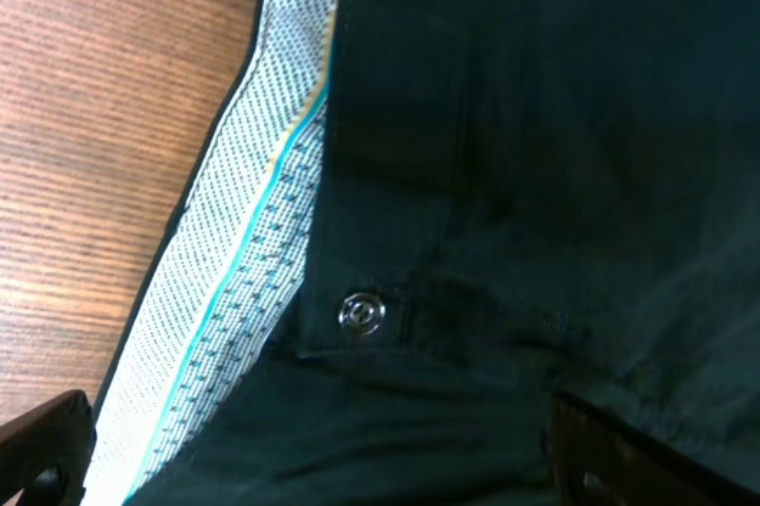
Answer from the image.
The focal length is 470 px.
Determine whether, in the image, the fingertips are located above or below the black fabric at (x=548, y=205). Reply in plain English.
In the image, the fingertips are below the black fabric at (x=548, y=205).
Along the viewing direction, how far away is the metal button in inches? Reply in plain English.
It's about 6.5 in away.
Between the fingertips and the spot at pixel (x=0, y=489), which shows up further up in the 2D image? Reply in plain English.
The fingertips are further up in the 2D image.
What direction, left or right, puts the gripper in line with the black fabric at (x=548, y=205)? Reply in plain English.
For the black fabric at (x=548, y=205), it's right.
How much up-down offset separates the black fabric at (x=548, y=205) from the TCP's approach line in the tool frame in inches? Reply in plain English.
Move 0.5 in up.
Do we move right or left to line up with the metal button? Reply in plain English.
Confirmed: right.
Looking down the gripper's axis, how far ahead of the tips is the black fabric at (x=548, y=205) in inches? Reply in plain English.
I'd say 3.5 in.
